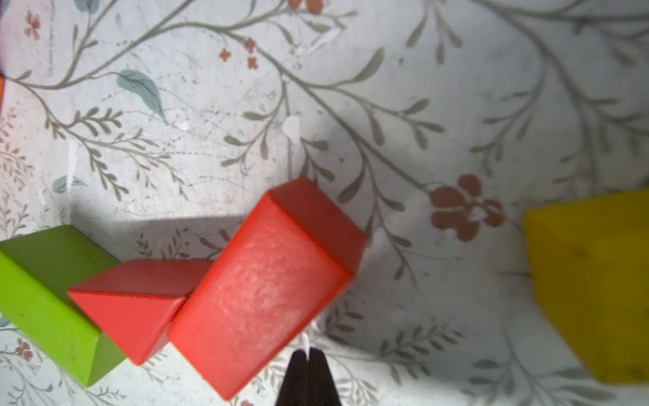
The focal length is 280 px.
Input: Tell me if the red wedge seen at (131, 305) is beyond 4 cm from the camera.
Output: Yes.
Input: How far is the green brick seen at (40, 295) to the red wedge seen at (131, 305)? [cm]
Output: 4.5
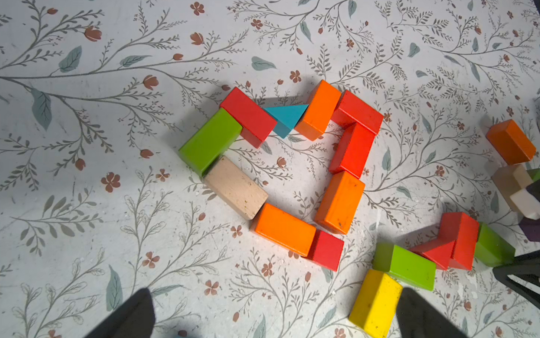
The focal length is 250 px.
Input: Tell me if the teal wedge seen at (286, 119) is beyond 20 cm from the camera.
Output: Yes.
Input: How far is the spot at (234, 0) to the spot at (478, 116)? [cm]
Output: 41.5
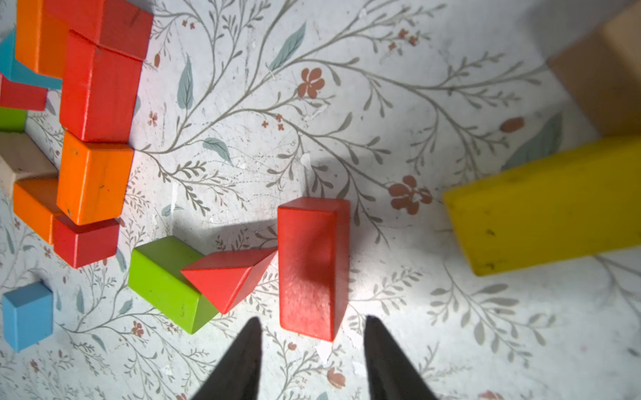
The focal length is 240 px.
Input: Tell me if the spot at (389, 160) is beyond 20 cm from the camera.
Output: No.
Input: How far is the spot at (389, 160) to the red brick seen at (311, 267)? [cm]
Output: 6.2
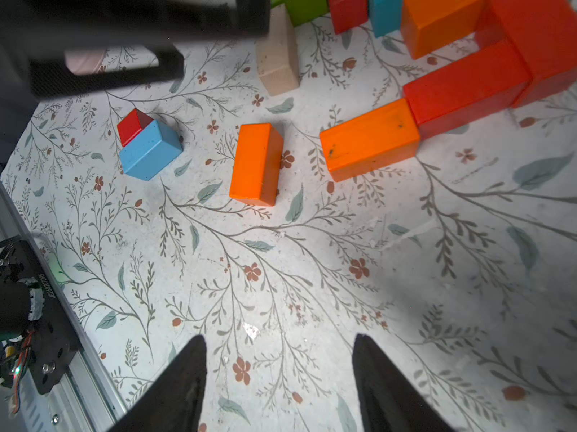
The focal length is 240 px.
Input: Tell me if the red cube seen at (133, 125) is beyond 50 cm from the camera.
Output: No.
Input: How far is the blue brick seen at (150, 149) to the red cube seen at (133, 125)? [cm]
Output: 4.0
